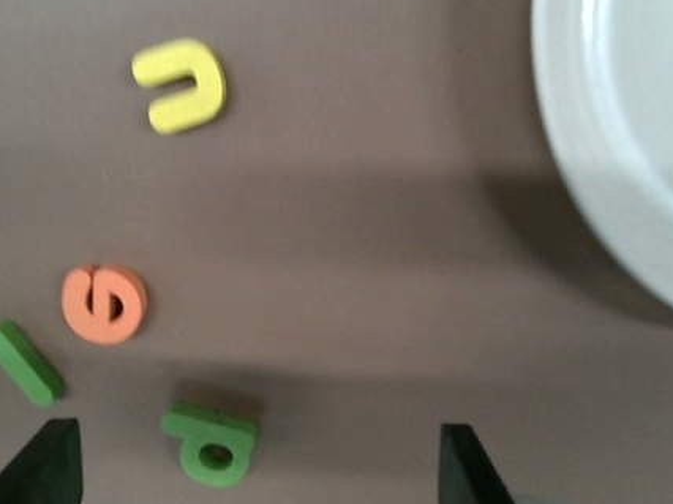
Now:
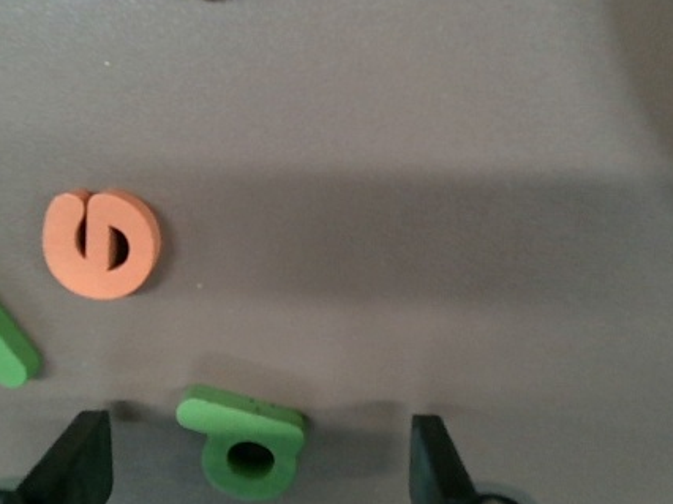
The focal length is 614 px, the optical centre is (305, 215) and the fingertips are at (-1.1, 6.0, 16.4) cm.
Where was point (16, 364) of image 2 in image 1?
[45, 389]
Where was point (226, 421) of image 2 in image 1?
[197, 429]
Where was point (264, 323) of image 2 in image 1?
[223, 357]
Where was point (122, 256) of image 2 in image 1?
[118, 313]
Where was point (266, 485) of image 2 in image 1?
[228, 475]
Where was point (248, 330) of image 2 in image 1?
[212, 363]
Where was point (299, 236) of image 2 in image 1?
[246, 294]
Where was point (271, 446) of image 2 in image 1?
[230, 447]
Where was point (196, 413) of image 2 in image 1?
[174, 424]
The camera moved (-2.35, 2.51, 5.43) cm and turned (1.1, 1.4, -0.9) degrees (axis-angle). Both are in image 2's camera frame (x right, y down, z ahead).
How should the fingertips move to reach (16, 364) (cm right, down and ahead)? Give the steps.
In image 1: (45, 389)
Lens distortion: small
With the camera's turn undone = (45, 389) rotated by (-1.1, -1.4, 0.9) degrees = (23, 399)
Parallax in y = 399 − 364 = 35 px
Pixels from centre = 399 − 215 = 184 px
Depth = (focal length × move down − pixels from centre × move ahead) / parallax = (614 × 2.51 − 184 × 5.43) / 35 = (1541.14 − 999.12) / 35 = 542.02 / 35 = 15.5 cm
Right of the camera = (x − centre x) × depth / focal length = (16 − 305) × 15.5 / 614 = -7.3 cm
Down from the camera = (y − centre y) × depth / focal length = (364 − 215) × 15.5 / 614 = 3.8 cm
From the fingertips = (right, down, depth) − fingertips = (-7.3, 3.8, 15.5) − (-1.1, 6.0, 16.4) = (-6.2, -2.2, -0.9) cm
Between the fingers? no
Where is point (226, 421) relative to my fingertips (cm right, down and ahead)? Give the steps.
In image 1: (197, 429)
Lens distortion: small
With the camera's turn undone = (197, 429) rotated by (-1.1, -1.4, 0.9) degrees = (177, 441)
Parallax in x = 177 − 226 = -49 px
Pixels from centre = 177 − 305 = -128 px
Depth = (focal length × move right − pixels from centre × move ahead) / parallax = (614 × (-2.35) − (-128) × 5.43) / (-49) = (-1442.9 − (-695.04)) / (-49) = -747.86 / (-49) = 15.3 cm
Right of the camera = (x − centre x) × depth / focal length = (226 − 305) × 15.3 / 614 = -2.0 cm
Down from the camera = (y − centre y) × depth / focal length = (421 − 215) × 15.3 / 614 = 5.1 cm
From the fingertips = (right, down, depth) − fingertips = (-2.0, 5.1, 15.3) − (-1.1, 6.0, 16.4) = (-0.9, -0.9, -1.1) cm
Between the fingers? maybe
